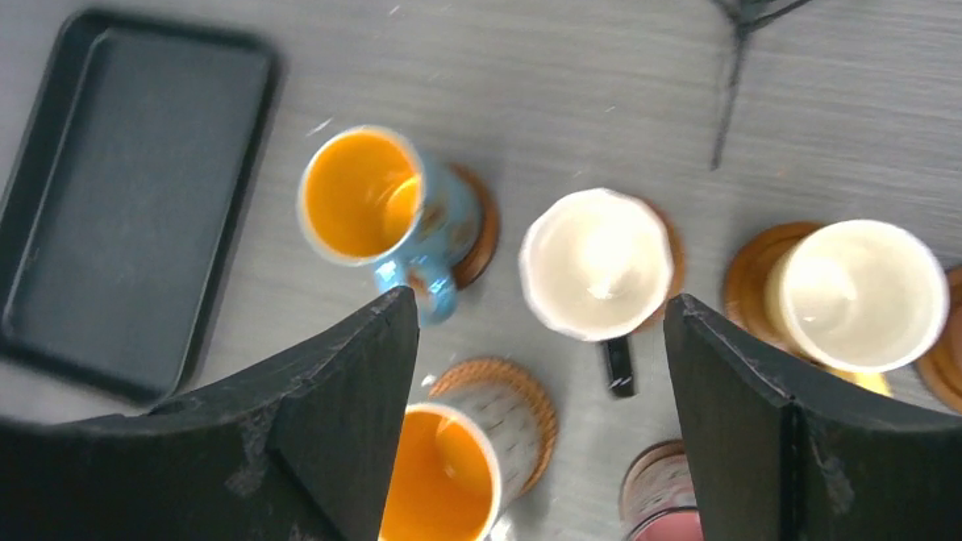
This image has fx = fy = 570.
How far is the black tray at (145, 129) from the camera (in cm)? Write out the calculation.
Actual size ≈ 33.8 cm
Opposite edges: (73, 377), (173, 23)
Size in the image = √((173 - 73)² + (377 - 23)²) = 368 px
Depth = focal length × actual size / size in the image = 570 × 33.8 / 368 = 52.4 cm
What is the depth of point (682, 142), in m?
0.44
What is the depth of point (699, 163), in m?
0.44
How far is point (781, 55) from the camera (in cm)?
43.6
